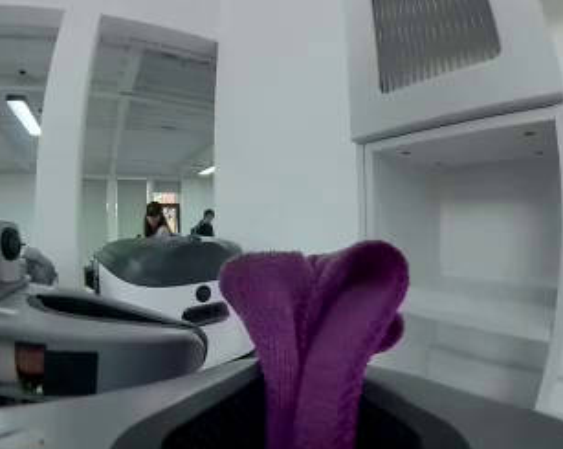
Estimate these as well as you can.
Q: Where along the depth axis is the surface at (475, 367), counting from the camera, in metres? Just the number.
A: 0.457
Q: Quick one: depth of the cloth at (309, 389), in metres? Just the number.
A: 0.075
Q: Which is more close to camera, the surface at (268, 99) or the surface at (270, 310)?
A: surface at (270, 310)
